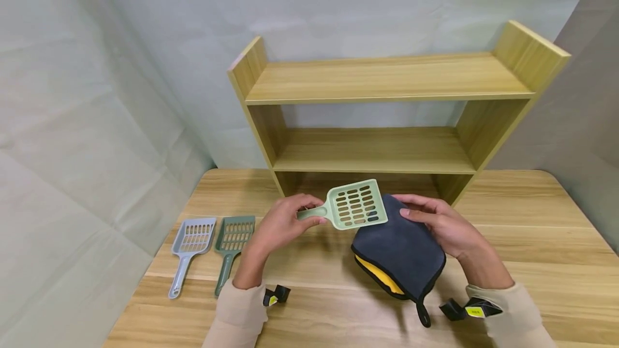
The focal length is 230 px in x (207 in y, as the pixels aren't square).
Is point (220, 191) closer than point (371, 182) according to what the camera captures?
No

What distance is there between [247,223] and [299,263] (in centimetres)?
18.0

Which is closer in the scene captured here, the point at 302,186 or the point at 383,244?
the point at 383,244

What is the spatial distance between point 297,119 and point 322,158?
13.7 cm

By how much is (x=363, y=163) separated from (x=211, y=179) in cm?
49.0

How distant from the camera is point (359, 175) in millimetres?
657

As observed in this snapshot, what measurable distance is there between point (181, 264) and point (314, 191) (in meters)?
0.362

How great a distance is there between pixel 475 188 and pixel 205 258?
2.302 feet

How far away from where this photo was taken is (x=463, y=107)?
0.489m

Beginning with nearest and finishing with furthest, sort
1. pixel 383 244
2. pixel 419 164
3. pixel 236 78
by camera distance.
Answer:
pixel 236 78 → pixel 383 244 → pixel 419 164

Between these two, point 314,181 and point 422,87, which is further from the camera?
point 314,181

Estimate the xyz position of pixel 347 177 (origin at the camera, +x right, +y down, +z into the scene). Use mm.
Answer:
(82, 10, 659)

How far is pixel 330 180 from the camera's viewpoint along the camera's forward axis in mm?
656

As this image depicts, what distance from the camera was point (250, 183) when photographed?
2.299 feet

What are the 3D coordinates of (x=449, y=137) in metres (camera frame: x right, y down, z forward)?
(0.289, -0.091, 0.504)

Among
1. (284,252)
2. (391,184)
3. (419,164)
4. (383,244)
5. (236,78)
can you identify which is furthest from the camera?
(391,184)

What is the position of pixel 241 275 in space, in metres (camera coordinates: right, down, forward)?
(-0.119, 0.172, 0.348)

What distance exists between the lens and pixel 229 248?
546 mm

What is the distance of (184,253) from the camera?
526 millimetres

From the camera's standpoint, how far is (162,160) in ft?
1.831

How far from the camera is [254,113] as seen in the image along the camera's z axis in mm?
386

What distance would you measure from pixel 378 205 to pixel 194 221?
0.467 meters

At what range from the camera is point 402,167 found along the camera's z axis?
460 millimetres
